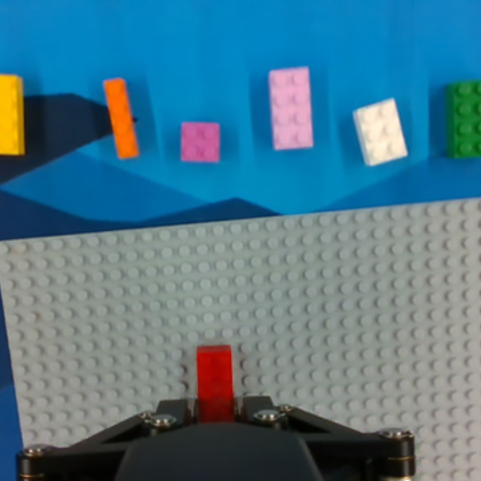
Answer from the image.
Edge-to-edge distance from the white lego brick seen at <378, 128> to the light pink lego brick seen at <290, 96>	0.019 m
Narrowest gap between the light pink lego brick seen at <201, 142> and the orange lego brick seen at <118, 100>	0.018 m
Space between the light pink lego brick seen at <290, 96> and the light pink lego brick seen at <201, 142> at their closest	0.022 m
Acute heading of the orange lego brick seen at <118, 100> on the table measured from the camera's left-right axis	80°
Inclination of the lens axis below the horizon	81°
